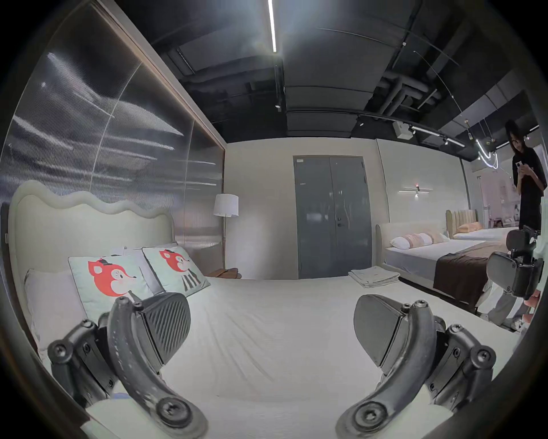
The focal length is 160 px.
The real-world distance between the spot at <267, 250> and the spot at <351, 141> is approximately 2.79 metres.
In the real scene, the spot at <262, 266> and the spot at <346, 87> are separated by 3.19 metres, point to point.
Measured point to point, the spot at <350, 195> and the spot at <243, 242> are 2.19 metres apart.
